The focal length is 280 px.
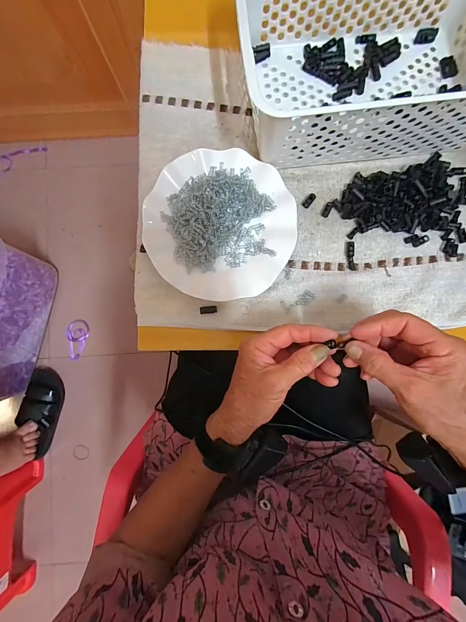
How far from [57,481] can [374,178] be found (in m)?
1.056

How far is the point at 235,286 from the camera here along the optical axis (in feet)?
1.119

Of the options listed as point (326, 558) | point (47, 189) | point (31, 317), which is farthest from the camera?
point (47, 189)

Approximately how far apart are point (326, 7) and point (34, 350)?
0.956 metres

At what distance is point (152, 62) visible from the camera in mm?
370

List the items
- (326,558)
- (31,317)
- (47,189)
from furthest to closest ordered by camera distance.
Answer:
(47,189)
(31,317)
(326,558)

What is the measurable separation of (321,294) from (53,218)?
0.859 meters

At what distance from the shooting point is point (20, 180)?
33.08 inches

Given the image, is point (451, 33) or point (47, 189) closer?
point (451, 33)

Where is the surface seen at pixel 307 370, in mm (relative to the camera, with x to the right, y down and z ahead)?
(71, 57, 263)

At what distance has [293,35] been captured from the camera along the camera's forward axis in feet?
1.179

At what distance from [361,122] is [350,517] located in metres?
0.458

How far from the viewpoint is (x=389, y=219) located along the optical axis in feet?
1.143

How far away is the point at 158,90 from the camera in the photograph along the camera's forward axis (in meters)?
0.367

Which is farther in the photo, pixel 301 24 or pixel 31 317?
pixel 31 317

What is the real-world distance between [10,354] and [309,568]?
84.0 centimetres

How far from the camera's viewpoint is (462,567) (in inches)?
22.54

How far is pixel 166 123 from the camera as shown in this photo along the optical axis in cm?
36.2

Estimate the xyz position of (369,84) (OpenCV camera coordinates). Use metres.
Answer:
(0.178, -0.296, 0.362)

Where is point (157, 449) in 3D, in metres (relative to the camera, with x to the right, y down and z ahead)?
(-0.109, 0.200, 0.399)

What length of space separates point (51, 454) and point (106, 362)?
0.299 m

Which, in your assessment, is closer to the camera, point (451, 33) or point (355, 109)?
point (355, 109)

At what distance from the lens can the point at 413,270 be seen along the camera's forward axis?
355mm
